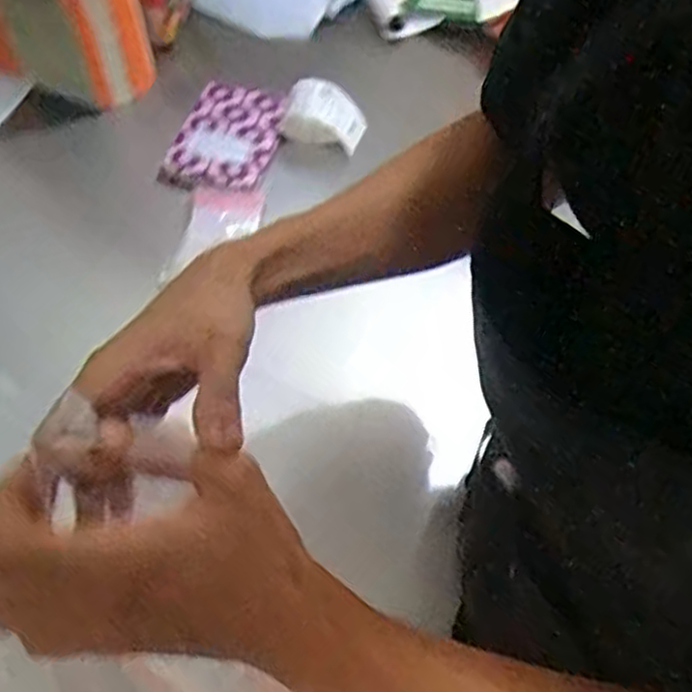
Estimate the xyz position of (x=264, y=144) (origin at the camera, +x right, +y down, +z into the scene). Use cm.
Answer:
(-9.6, -23.6, 86.4)

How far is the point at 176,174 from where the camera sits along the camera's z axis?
0.824m

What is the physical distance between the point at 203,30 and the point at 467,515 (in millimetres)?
807

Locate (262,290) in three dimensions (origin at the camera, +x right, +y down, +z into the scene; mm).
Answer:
(-47, -31, 416)

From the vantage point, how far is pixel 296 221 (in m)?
0.429

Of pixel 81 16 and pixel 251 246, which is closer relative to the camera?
pixel 251 246

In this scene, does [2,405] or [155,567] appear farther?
[2,405]

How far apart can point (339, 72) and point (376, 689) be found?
3.090ft

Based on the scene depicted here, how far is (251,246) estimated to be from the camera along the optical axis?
0.403 meters

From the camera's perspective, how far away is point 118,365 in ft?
1.136

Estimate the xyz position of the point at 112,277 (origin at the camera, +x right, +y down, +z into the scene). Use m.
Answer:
(-0.294, -0.086, 0.929)

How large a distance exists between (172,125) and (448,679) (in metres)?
0.882

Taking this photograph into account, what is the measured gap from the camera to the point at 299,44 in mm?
1012

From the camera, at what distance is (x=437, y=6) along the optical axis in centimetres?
103.7

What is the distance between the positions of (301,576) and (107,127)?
0.723 metres

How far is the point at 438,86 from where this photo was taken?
126.3cm

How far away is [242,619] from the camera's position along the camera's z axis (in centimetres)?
30.8

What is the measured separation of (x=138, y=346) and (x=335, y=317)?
0.389 meters

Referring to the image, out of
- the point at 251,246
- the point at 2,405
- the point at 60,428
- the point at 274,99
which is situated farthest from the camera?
the point at 274,99

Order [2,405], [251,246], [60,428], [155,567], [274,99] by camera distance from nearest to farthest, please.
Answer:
[155,567] < [60,428] < [251,246] < [2,405] < [274,99]

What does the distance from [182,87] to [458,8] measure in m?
0.404

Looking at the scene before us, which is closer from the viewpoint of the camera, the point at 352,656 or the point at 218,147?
the point at 352,656

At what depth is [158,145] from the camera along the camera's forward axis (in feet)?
3.251
